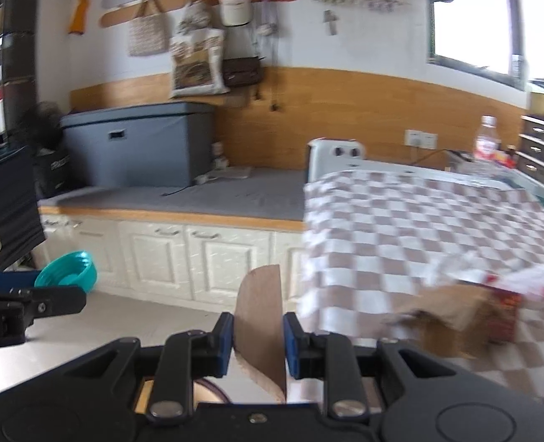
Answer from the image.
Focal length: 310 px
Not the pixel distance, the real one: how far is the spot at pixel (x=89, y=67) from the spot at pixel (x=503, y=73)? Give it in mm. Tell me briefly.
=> I'd say 2468 mm.
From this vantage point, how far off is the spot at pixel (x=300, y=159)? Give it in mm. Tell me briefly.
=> About 1605 mm.
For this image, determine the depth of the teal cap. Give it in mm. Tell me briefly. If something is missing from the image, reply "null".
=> Estimated at 194 mm.
